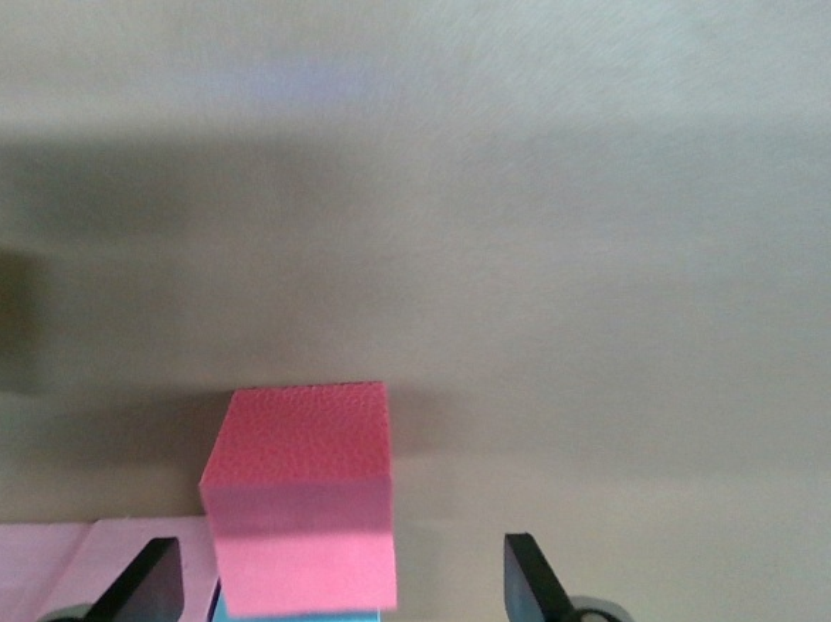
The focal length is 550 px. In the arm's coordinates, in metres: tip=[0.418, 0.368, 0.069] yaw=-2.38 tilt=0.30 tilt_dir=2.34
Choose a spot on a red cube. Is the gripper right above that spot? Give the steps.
Red cube: at (304, 515)
Spot straight below the gripper: (345, 522)
Gap right in the picture ≈ -0.013 m
Gap up in the picture ≈ 0.004 m
Picture right, in the arm's axes = (cos(yaw), sin(yaw)) = (cos(-2.38), sin(-2.38)) = (-0.724, -0.690)
Picture up, in the arm's axes = (-sin(yaw), cos(yaw)) = (0.690, -0.724)
Move = gap right * picture right + gap up * picture up = -0.013 * (-0.724, -0.690) + 0.004 * (0.690, -0.724) = (0.012, 0.006) m
New position = tip + move = (0.418, 0.368) + (0.012, 0.006) = (0.430, 0.374) m
Distance to move = sqrt(0.012^2 + 0.006^2) = 0.013 m
Lined up (within 0.02 m)? 0.013 < 0.02, so yes
